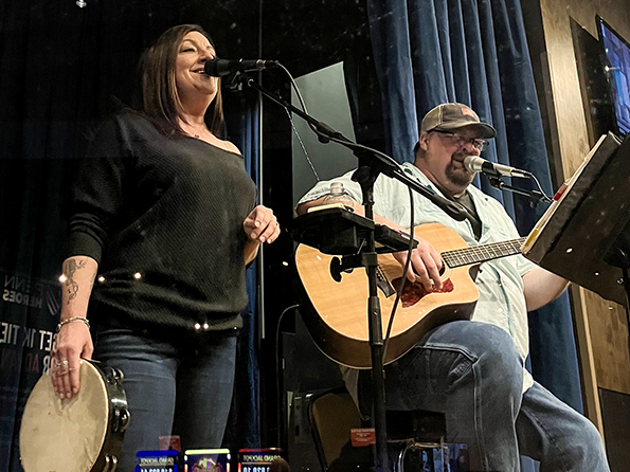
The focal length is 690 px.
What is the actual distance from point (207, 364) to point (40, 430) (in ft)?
1.04

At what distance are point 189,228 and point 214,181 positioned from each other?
12 cm

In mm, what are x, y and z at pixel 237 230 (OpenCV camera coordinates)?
(-158, -12, 1420)

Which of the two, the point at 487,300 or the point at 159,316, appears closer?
the point at 159,316

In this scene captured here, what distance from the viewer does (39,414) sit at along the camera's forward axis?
3.66ft

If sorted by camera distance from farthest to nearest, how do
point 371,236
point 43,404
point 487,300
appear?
point 487,300, point 371,236, point 43,404

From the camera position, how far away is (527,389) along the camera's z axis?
164cm

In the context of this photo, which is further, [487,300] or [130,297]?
[487,300]

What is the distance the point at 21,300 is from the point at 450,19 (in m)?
1.40

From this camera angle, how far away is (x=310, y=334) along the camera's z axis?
150cm

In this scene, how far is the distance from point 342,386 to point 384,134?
656 millimetres

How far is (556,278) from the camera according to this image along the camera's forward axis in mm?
1736

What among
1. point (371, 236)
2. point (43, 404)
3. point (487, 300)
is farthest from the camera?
point (487, 300)

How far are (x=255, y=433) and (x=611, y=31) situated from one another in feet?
5.23

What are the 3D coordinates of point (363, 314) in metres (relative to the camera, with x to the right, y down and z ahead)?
(0.10, 0.17, 1.48)

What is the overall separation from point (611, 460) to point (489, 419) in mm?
384

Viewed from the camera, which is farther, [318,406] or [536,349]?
[536,349]

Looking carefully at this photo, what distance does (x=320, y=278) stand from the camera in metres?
1.52

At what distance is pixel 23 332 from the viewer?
115cm

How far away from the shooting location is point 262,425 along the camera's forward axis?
1394 mm

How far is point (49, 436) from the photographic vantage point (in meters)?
1.10

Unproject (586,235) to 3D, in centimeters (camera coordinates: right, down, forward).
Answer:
(54, 0, 140)

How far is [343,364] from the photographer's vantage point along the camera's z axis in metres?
1.49
